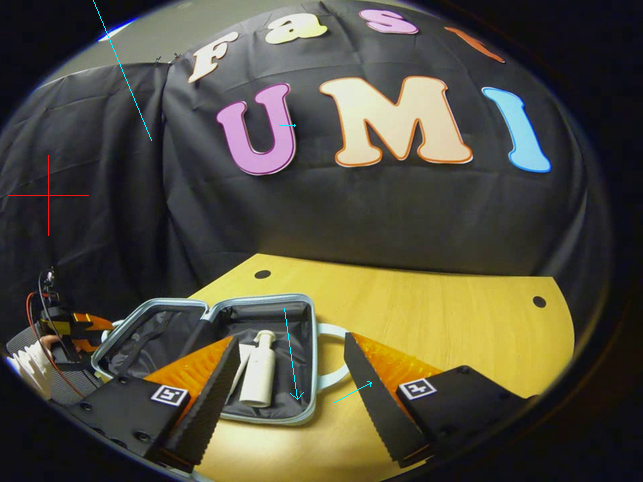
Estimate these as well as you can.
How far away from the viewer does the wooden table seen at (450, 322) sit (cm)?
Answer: 39.5
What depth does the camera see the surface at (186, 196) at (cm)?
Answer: 78.0
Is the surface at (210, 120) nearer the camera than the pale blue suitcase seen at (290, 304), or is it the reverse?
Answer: pale blue suitcase seen at (290, 304)
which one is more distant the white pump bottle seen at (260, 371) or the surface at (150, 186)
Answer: surface at (150, 186)
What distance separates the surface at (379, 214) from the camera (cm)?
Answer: 57.2
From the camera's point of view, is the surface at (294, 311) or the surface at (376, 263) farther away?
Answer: surface at (376, 263)
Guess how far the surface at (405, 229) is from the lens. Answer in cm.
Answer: 56.6
